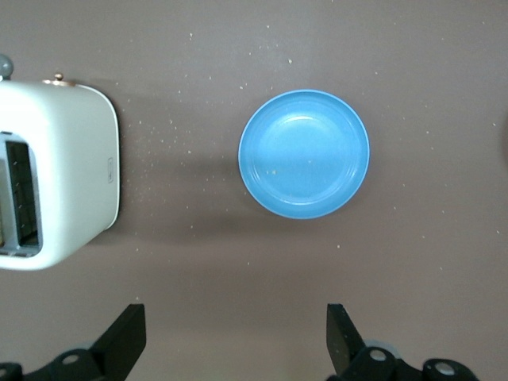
Q1. If the toaster seen at column 59, row 123 were shoved to the right across the picture, would it head toward the edge or the middle?
[1] the edge
[2] the middle
A1. [2]

Q2. Trimming one side off the image so that the toaster seen at column 59, row 123 is cut out, which side goes, the left or right?
[1] right
[2] left
A2. [2]

